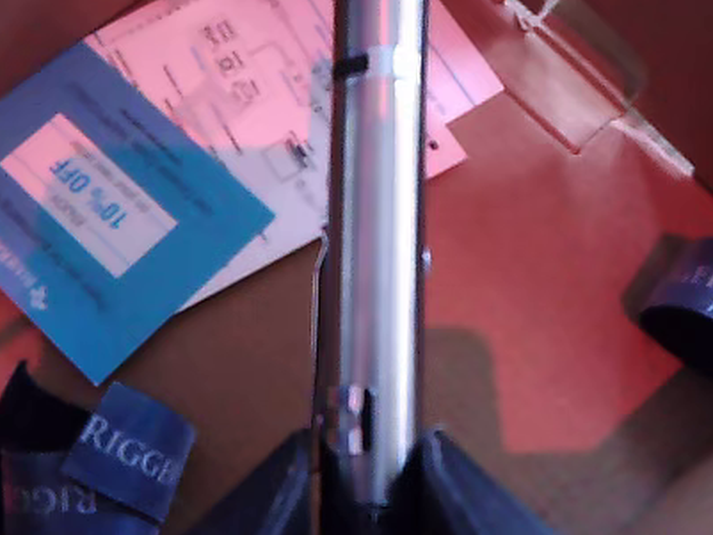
Q: Give the depth of the spot at pixel (27, 518) relative to the camera. Answer in centimeters. Answer in a sentence.
A: In camera coordinates, the spot at pixel (27, 518) has a depth of 16.0 cm.
Q: Give the depth of the laser pointer at (374, 226) relative to the camera. Answer in centimeters. Answer in a sentence.
A: In camera coordinates, the laser pointer at (374, 226) has a depth of 12.8 cm.
Q: Give the depth of the spot at pixel (578, 217) relative to the camera. Answer in centimeters. Answer in a sentence.
A: In camera coordinates, the spot at pixel (578, 217) has a depth of 21.6 cm.
Q: Give the depth of the spot at pixel (228, 400) relative to the camera. Answer in centimeters. Answer in a sentence.
A: In camera coordinates, the spot at pixel (228, 400) has a depth of 20.0 cm.
Q: Give the depth of the spot at pixel (136, 86) relative to the camera. Answer in centimeters. Answer in a sentence.
A: In camera coordinates, the spot at pixel (136, 86) has a depth of 22.3 cm.
